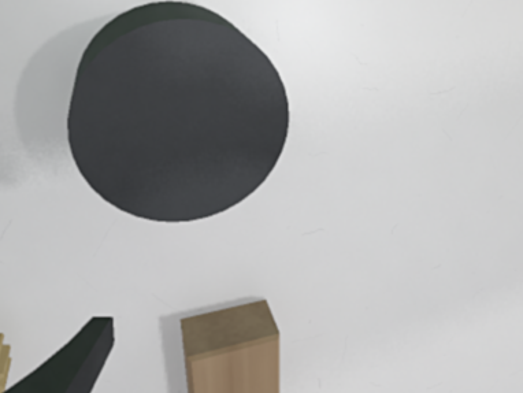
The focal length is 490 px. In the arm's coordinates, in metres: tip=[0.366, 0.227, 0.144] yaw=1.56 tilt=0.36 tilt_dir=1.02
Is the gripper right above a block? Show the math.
Block: at (233, 379)
Spot straight below the gripper: (243, 171)
Error right in the image: about -0.009 m
Error up in the image: about -0.068 m
Image right, in the arm's axes = (cos(yaw), sin(yaw)) = (cos(1.56), sin(1.56)) = (0.011, 1.000)
Image up, in the arm's axes = (-sin(yaw), cos(yaw)) = (-1.000, 0.011)
Move = error right * image right + error up * image up = -0.009 * (0.011, 1.000) + (-0.068) * (-1.000, 0.011) = (0.068, -0.010) m
Target = tip + move = (0.366, 0.227) + (0.068, -0.010) = (0.434, 0.217) m
Distance to move = sqrt(0.068^2 + (-0.010)^2) = 0.069 m
Lined up (within 0.02 m)? 0.069 >= 0.02, so no
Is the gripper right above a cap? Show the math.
Cap: at (175, 112)
Spot straight below the gripper: (243, 171)
Error right in the image: about -0.022 m
Error up in the image: about 0.033 m
Image right, in the arm's axes = (cos(yaw), sin(yaw)) = (cos(1.56), sin(1.56)) = (0.011, 1.000)
Image up, in the arm's axes = (-sin(yaw), cos(yaw)) = (-1.000, 0.011)
Move = error right * image right + error up * image up = -0.022 * (0.011, 1.000) + 0.033 * (-1.000, 0.011) = (-0.033, -0.022) m
Target = tip + move = (0.366, 0.227) + (-0.033, -0.022) = (0.333, 0.205) m
Distance to move = sqrt((-0.033)^2 + (-0.022)^2) = 0.040 m
Lined up (within 0.02 m)? 0.040 >= 0.02, so no
